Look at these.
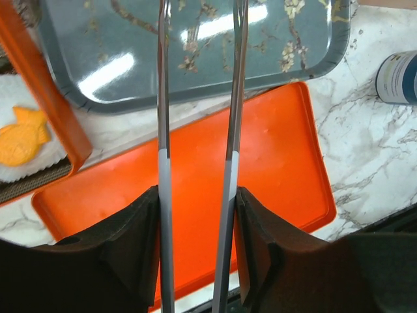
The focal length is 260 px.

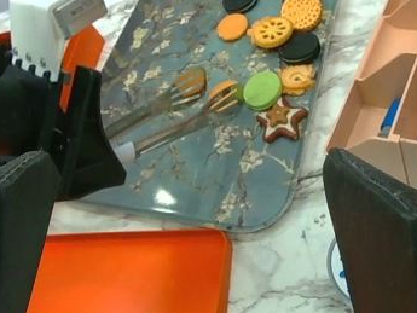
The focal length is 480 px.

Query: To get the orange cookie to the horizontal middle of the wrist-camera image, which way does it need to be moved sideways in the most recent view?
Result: left
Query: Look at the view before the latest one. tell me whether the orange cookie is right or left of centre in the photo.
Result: left
